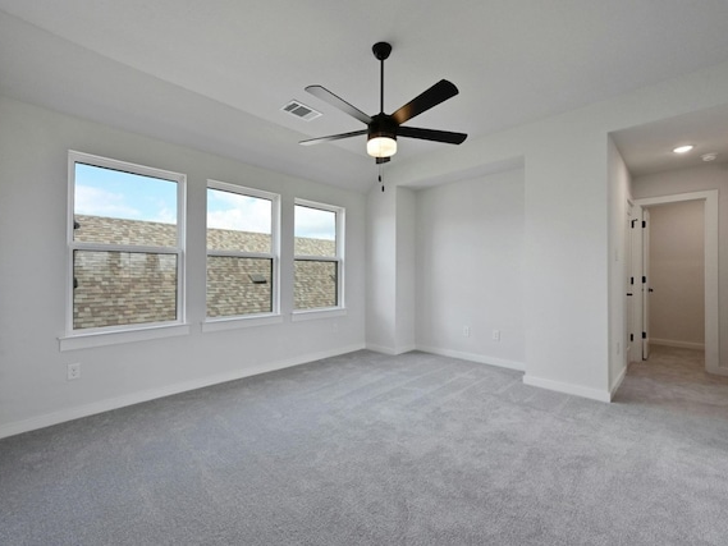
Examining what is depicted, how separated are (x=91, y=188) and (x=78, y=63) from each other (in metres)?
0.97

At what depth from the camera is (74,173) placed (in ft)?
9.70

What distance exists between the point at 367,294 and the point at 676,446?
379 cm

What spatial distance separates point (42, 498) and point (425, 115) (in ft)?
12.8

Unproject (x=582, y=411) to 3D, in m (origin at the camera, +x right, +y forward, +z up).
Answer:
(1.85, 2.93, -1.17)

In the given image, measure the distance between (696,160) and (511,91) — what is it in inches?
103

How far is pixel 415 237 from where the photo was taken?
5323 millimetres

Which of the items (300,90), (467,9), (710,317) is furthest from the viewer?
(710,317)

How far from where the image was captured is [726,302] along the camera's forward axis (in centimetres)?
394

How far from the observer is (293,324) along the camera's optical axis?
450 cm

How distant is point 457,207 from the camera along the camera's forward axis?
4845mm

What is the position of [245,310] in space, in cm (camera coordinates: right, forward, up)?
(-137, 410, -43)

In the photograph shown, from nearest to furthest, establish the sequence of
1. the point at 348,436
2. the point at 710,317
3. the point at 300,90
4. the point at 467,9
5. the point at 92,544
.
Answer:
the point at 92,544, the point at 467,9, the point at 348,436, the point at 300,90, the point at 710,317

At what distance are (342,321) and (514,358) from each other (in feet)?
7.68

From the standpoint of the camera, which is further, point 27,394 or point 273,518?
point 27,394

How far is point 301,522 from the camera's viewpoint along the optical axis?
1664 mm

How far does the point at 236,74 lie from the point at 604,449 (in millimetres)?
3815

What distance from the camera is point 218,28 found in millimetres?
2285

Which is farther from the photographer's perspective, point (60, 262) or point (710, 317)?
point (710, 317)

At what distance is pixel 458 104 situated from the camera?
127 inches

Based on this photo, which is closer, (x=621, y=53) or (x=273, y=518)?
(x=273, y=518)

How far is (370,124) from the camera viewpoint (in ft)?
7.91

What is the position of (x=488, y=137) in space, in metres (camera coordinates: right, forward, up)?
(1.42, 3.97, 1.54)
